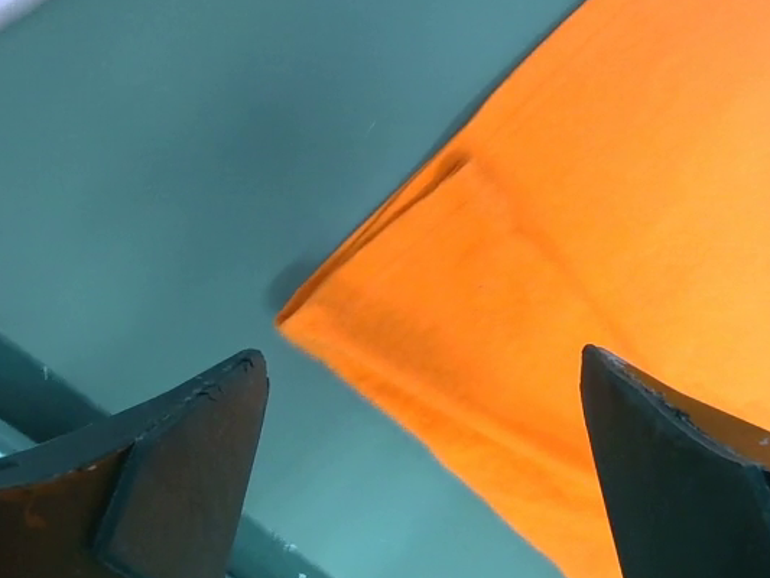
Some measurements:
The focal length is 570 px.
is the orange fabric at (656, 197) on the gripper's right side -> yep
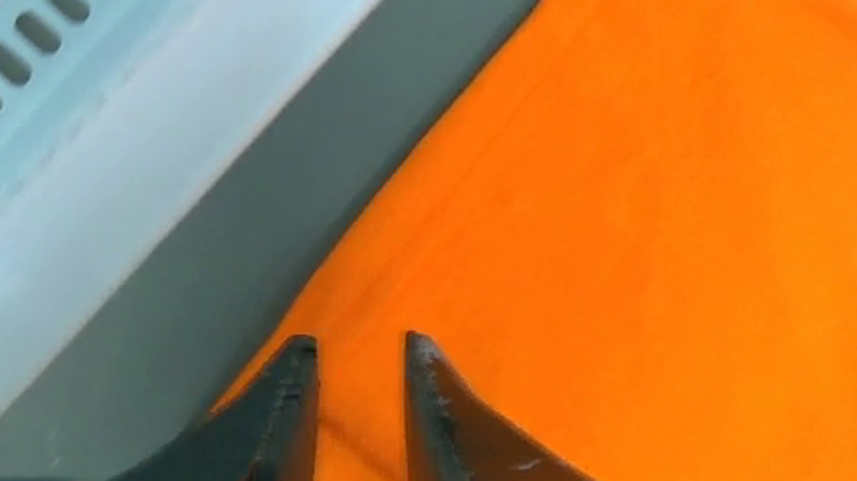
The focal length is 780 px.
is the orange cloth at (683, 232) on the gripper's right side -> yep
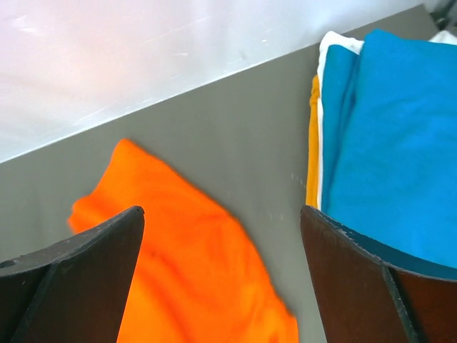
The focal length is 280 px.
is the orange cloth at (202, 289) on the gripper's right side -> nope
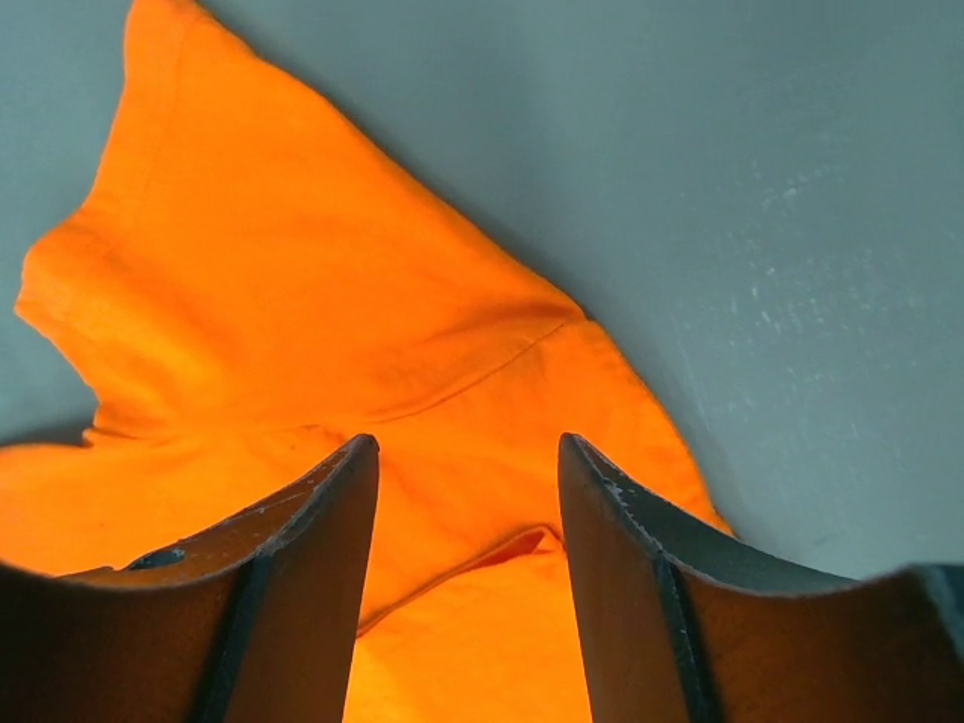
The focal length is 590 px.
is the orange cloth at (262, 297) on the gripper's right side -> nope
